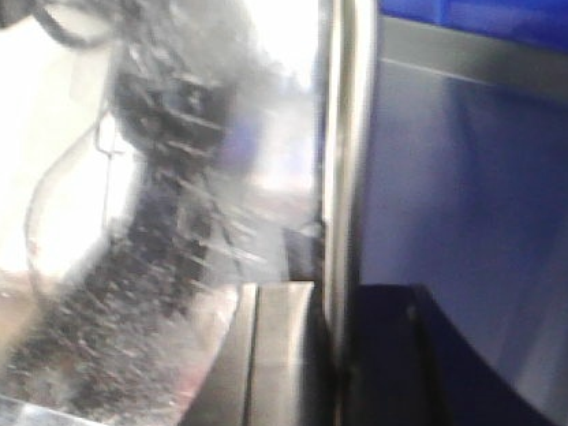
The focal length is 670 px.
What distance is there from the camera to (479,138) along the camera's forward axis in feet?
0.883

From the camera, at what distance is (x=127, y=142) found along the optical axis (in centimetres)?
15.1

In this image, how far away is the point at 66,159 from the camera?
0.175 m

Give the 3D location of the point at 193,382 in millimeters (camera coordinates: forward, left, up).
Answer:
(157, 20, -38)

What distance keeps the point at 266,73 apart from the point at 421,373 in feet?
0.195

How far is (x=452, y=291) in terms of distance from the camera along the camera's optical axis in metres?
0.246

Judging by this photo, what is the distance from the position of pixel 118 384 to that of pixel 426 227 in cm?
13.6

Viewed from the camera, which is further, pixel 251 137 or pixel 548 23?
pixel 548 23

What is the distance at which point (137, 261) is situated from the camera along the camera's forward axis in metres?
0.157

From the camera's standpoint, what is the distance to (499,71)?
0.276 metres

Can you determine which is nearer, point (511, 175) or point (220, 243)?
point (220, 243)

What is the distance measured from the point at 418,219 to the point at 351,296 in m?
0.155

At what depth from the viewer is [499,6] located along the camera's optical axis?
26.4cm

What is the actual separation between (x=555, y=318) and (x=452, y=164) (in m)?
0.069

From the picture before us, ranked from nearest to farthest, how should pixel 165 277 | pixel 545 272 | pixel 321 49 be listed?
1. pixel 321 49
2. pixel 165 277
3. pixel 545 272

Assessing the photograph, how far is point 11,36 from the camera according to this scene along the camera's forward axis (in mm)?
171

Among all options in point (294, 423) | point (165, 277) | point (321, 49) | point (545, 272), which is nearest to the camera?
point (294, 423)

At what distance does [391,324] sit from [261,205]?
3.5 cm

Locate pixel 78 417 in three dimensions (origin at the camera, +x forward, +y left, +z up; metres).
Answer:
(0.171, 0.049, -0.048)

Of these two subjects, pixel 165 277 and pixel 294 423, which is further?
pixel 165 277

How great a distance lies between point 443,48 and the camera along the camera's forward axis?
0.284m

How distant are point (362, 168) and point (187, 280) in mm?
54

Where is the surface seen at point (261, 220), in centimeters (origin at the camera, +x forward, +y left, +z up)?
(12.5, 0.4, -0.1)
